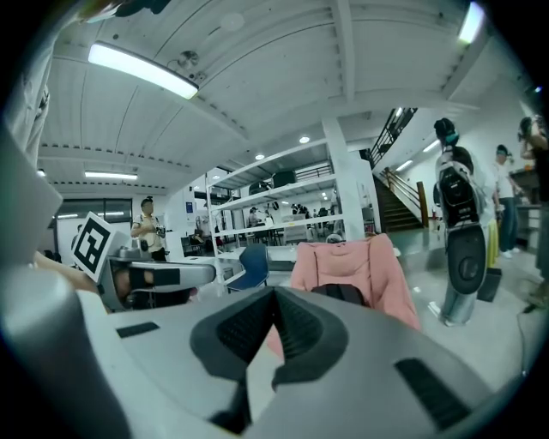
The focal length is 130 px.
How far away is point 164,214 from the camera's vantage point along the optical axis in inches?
142.67

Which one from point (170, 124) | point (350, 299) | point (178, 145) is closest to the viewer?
point (350, 299)

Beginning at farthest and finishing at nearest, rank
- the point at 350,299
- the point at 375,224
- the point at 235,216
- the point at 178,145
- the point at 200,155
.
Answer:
the point at 235,216, the point at 375,224, the point at 200,155, the point at 178,145, the point at 350,299

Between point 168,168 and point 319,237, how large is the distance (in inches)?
196.82

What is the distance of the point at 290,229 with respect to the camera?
8.112ft

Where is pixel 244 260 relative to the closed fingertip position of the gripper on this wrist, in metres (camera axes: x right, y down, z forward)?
(-0.405, 0.479, 1.557)

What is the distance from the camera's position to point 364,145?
583.1 cm

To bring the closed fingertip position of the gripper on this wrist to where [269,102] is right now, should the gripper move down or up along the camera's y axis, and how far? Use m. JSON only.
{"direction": "up", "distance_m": 1.875}

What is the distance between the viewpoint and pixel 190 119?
59.95 inches

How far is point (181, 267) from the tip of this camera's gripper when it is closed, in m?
0.102

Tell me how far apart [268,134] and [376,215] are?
320.9 centimetres

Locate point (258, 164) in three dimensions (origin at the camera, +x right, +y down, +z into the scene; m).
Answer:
(-0.222, -0.731, 1.590)

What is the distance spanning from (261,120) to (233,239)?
5853mm

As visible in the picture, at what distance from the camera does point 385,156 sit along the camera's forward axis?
3832 mm

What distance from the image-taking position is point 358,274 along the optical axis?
708mm

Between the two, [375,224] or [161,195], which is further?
[161,195]

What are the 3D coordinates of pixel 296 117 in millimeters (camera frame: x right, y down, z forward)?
(352, -1757, 1858)

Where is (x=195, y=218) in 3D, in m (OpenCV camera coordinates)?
(-3.336, -0.094, 4.854)

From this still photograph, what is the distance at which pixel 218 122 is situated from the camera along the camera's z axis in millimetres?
1602

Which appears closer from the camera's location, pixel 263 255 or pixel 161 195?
pixel 263 255

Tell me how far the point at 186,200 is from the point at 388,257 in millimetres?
5888

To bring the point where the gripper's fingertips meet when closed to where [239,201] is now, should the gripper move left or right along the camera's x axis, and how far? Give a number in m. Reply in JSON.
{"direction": "left", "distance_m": 0.494}

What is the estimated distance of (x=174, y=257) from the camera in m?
3.488

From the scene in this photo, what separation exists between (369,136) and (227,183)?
7.153 meters

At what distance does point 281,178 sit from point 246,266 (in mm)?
1220

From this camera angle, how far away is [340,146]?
5.066 feet

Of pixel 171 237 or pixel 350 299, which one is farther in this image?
pixel 171 237
